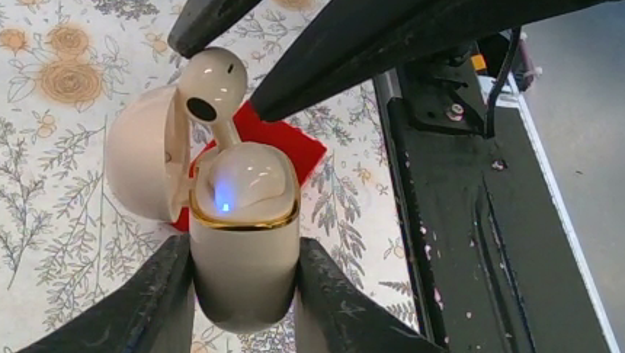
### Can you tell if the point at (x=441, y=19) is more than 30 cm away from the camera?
No

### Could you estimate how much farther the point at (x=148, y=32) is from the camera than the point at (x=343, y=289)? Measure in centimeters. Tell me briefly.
Around 36.7 cm deeper.

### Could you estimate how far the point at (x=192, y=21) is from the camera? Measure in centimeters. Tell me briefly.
Roughly 13.4 cm from the viewpoint.

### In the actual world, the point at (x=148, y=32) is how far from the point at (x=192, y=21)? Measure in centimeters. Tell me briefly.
Best guess: 36.5 cm.

